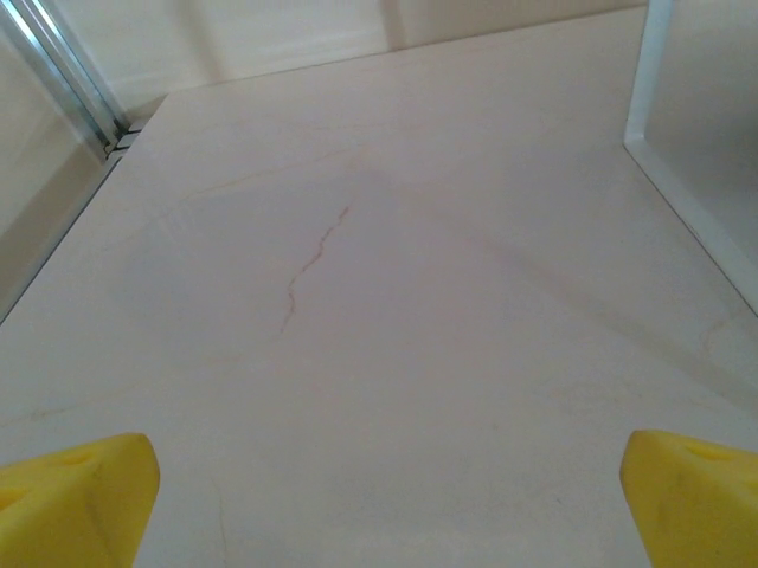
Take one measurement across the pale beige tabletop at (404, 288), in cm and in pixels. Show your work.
Real size: about 37.9 cm
Opposite edges: (30, 288), (732, 288)
Apparent size = 732 - 30 = 702 px
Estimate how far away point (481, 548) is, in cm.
14.9
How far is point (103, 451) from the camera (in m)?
0.082
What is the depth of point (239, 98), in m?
0.418
